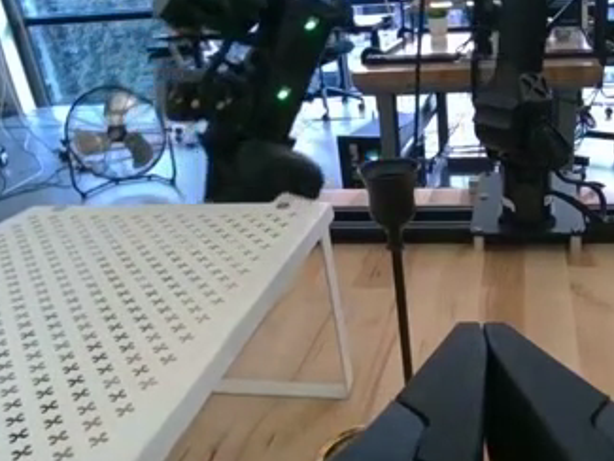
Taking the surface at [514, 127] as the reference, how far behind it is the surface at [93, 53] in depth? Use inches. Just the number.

179.8

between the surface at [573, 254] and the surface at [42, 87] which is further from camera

surface at [42, 87]

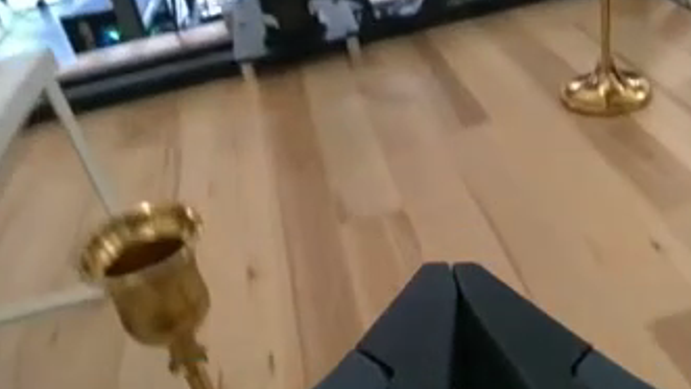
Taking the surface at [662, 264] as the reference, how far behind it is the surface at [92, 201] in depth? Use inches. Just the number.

7.7

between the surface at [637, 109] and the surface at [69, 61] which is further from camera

surface at [69, 61]

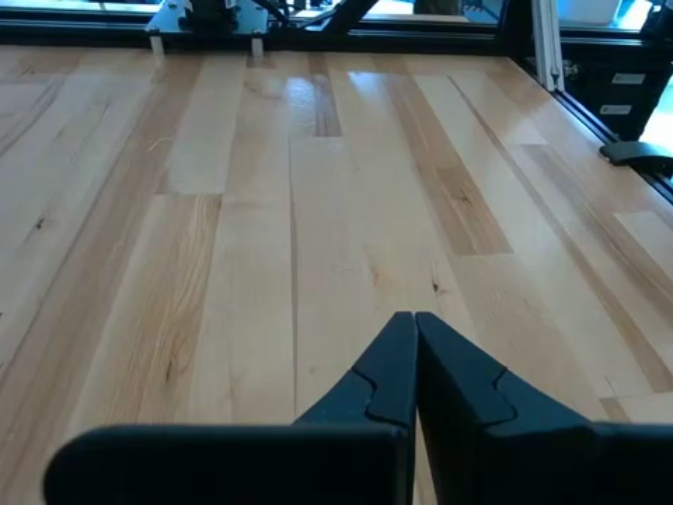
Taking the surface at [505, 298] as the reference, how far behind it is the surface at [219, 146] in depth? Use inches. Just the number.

4.9

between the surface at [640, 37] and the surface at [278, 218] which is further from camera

surface at [640, 37]

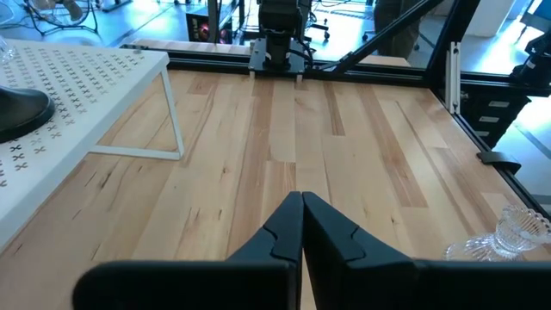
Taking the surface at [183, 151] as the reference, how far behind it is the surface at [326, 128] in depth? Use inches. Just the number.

2.8

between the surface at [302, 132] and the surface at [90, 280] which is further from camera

surface at [302, 132]

